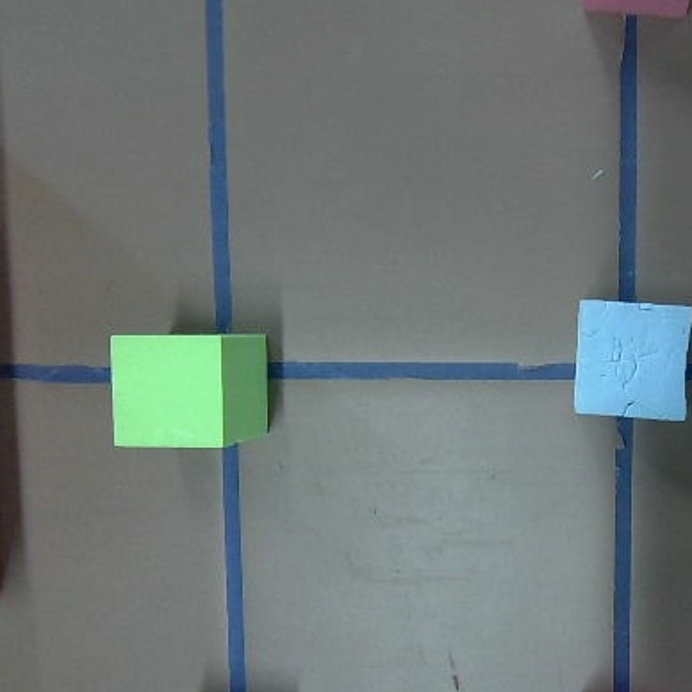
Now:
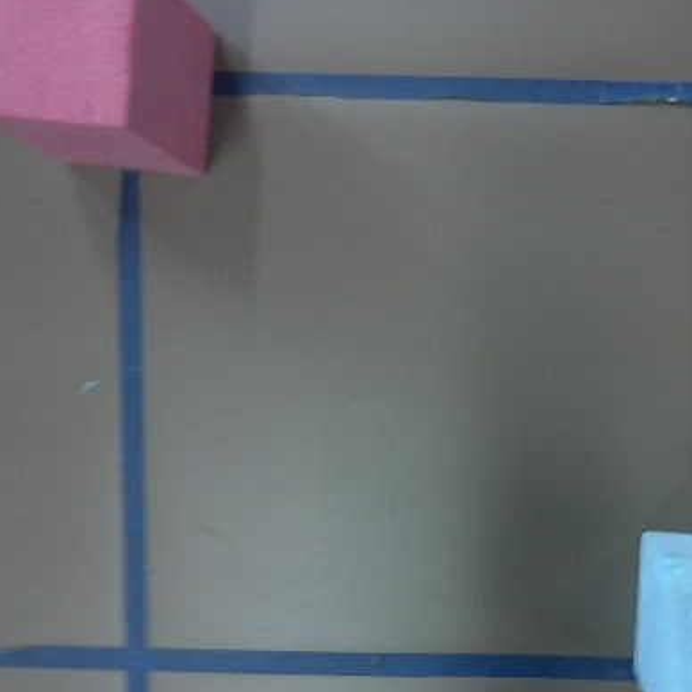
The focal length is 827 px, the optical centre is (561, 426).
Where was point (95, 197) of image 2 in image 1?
[604, 36]
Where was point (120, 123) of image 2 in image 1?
out of view
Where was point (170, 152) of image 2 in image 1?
out of view
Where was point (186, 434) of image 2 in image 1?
[668, 208]
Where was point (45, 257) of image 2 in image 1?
[567, 82]
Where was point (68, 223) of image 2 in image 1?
[584, 56]
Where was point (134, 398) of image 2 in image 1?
[631, 183]
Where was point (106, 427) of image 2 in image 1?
[610, 204]
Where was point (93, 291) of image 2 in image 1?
[602, 106]
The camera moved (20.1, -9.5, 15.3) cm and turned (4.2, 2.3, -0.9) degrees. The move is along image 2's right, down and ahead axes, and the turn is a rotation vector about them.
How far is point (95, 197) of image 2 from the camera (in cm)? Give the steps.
In image 1: (604, 36)
Lens distortion: small
With the camera's turn undone = (604, 36) rotated by (-4.2, -2.3, 0.9) degrees = (575, 109)
Shift in x = 575 - 95 = 480 px
Pixels from centre = 575 - 561 = 14 px
Depth = (focal length · move right - pixels from centre · move ahead) / shift = (827 · 20.1 - 14 · 15.3) / 480 = (16622.7 - 214.2) / 480 = 16408.5 / 480 = 34.2 cm
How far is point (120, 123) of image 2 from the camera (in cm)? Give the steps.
In image 1: out of view, so can't triangulate
Estimated depth ≈ 28.4 cm
